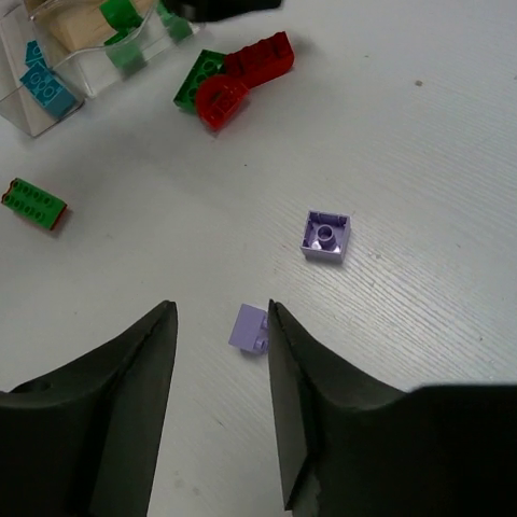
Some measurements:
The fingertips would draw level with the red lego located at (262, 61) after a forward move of 30.9 centimetres.
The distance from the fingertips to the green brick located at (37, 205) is 33.1 centimetres.
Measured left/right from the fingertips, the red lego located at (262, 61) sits 2.5 centimetres right.
